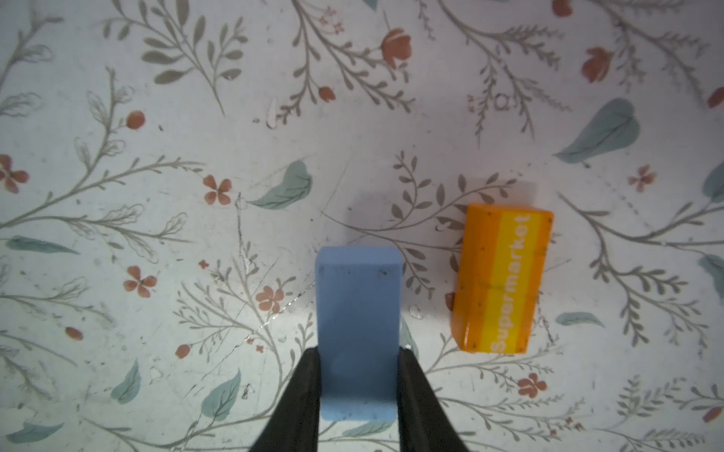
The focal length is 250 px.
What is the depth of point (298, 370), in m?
0.08
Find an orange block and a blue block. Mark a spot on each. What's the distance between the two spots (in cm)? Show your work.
Orange block: at (506, 239), depth ≈ 9.5 cm
Blue block: at (358, 272), depth ≈ 8.1 cm
Difference across the image ≈ 5.6 cm
Depth difference = 9.5 - 8.1 = 1.4 cm
Straight-line distance = sqrt(difference across the image^2 + depth difference^2) = sqrt(5.6^2 + 1.4^2) = 5.8 cm
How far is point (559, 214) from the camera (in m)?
0.11
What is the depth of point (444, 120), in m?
0.10
